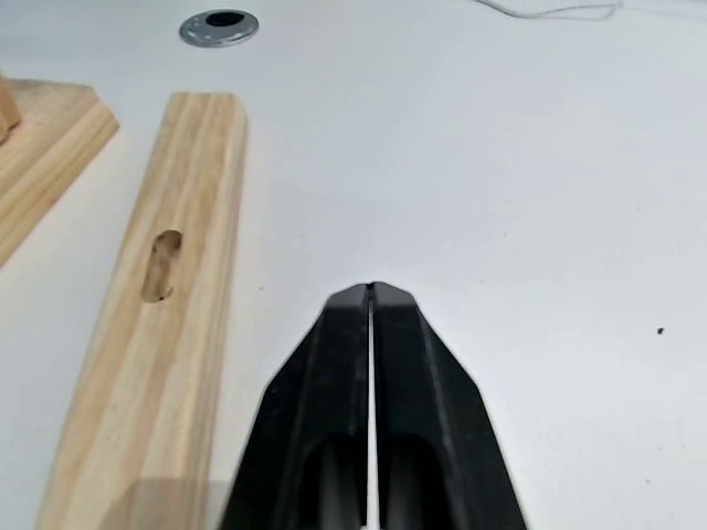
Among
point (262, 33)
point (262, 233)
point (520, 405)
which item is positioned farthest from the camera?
point (262, 33)

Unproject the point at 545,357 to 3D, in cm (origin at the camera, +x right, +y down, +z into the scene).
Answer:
(7.0, 2.9, 12.6)

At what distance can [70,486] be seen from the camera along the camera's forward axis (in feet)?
0.286

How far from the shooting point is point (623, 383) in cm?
12.1

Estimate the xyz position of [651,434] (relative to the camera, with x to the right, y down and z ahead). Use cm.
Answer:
(9.9, 5.2, 11.2)

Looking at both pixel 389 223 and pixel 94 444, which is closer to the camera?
pixel 94 444

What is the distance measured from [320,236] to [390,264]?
0.035 m

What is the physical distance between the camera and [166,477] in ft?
0.293

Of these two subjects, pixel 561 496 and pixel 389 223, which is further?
pixel 389 223

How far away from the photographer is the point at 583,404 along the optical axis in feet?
0.385

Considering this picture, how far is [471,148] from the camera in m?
0.190

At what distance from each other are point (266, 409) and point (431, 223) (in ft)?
0.402

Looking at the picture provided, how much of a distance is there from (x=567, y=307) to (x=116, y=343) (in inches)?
6.57

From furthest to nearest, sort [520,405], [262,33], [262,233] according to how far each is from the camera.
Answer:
1. [262,33]
2. [262,233]
3. [520,405]

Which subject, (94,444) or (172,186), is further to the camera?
(172,186)

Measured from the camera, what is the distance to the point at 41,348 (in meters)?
0.124

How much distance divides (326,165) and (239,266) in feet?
0.245

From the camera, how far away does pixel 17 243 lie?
14.6cm

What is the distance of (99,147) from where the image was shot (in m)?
0.180

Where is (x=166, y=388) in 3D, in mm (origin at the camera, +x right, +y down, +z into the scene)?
(-58, 32, 102)

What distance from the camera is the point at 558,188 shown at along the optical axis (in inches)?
6.87

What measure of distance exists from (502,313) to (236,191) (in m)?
0.132

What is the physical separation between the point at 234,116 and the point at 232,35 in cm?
12.9
